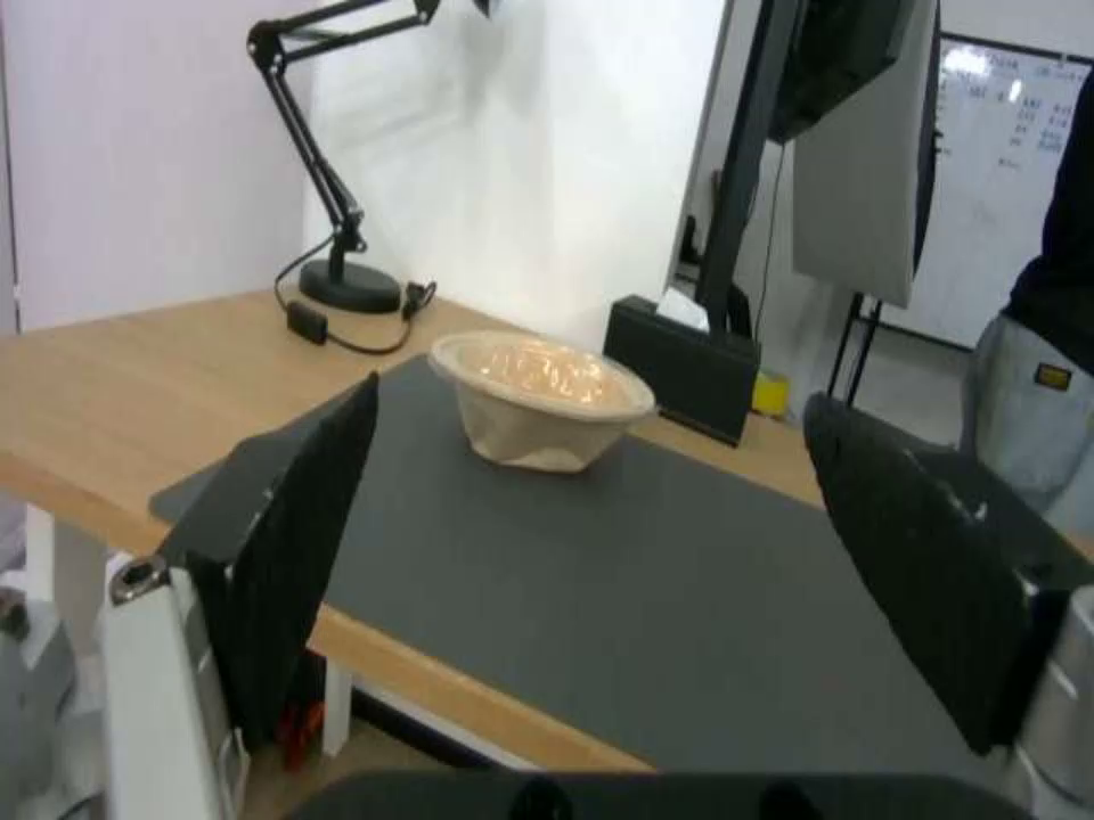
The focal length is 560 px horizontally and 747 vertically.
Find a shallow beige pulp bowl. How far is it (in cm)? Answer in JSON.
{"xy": [545, 406], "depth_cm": 45.4}
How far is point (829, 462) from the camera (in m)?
0.115
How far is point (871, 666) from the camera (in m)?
0.410
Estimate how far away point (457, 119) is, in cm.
93.7
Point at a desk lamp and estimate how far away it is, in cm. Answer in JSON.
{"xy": [348, 286], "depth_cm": 78.6}
